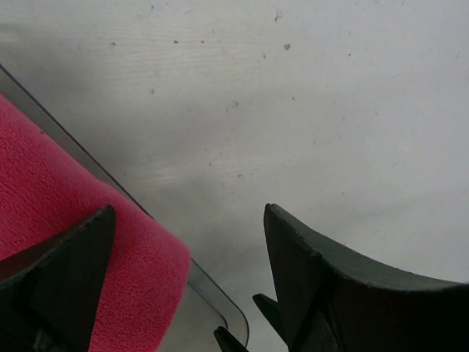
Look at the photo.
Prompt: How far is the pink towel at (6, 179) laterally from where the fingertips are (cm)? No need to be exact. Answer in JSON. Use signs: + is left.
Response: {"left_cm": 8}

